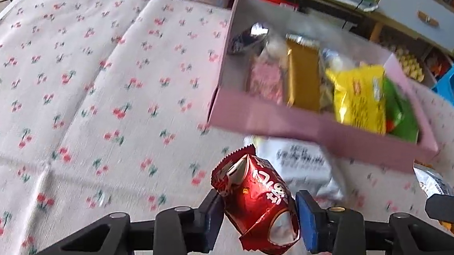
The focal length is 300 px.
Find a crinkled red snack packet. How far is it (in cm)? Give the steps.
Pixel: (258, 206)
Edge pixels: (228, 218), (288, 188)
Apparent span = sqrt((288 - 228)^2 + (218 - 188)^2) = 67 px
Physical span ≈ 3.3 cm
Distance = focal length * physical span / apparent span = 300 * 3.3 / 67 = 14.8 cm
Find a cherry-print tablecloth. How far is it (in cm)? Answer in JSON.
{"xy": [63, 96], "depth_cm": 22.6}
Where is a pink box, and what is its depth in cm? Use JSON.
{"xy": [321, 132], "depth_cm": 26.1}
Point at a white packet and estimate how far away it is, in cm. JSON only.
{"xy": [301, 164], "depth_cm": 23.3}
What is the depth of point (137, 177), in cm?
20.5
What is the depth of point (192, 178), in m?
0.220
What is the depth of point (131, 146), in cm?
22.0
